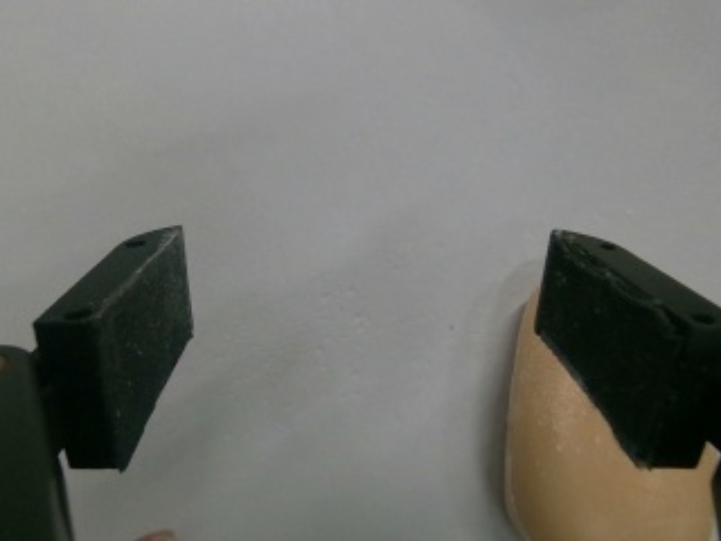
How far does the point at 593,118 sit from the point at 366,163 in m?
0.110

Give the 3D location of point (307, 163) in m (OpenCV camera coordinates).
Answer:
(-0.020, -0.040, 0.181)

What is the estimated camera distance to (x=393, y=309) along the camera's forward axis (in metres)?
0.164

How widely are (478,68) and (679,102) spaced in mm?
100

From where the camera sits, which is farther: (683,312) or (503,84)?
(503,84)

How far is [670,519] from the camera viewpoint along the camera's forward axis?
0.122 m

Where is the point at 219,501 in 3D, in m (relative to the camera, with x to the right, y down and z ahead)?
(-0.038, 0.063, 0.130)

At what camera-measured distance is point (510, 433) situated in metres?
0.140

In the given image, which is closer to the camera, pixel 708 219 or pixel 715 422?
pixel 715 422

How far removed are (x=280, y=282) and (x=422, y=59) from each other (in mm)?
124

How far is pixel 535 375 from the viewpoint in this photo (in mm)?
144

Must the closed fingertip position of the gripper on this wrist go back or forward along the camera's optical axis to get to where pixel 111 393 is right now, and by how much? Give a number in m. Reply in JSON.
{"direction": "back", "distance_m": 0.036}

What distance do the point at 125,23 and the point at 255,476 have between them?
7.07 inches

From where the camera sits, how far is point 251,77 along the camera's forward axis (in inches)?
7.58

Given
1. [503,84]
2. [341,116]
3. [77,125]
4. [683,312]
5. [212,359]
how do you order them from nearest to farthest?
[683,312]
[212,359]
[77,125]
[341,116]
[503,84]

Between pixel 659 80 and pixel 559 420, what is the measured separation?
0.631ft

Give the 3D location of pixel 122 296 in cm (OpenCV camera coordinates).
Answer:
(-3.8, 0.4, 7.6)

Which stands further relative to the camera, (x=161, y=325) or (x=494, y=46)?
(x=494, y=46)

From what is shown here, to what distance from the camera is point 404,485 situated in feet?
0.466

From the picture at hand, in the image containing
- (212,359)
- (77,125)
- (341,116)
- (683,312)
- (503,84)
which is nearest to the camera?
(683,312)

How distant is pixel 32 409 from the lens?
60 millimetres

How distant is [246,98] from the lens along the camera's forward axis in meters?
0.188

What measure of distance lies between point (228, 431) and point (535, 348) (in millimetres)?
94

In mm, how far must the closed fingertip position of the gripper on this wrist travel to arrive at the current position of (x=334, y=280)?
57

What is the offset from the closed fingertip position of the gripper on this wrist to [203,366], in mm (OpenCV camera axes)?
(-46, 33, 36)

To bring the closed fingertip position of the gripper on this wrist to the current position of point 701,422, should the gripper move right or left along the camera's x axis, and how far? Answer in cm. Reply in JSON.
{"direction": "right", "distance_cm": 5.2}

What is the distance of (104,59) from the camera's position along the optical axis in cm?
18.2
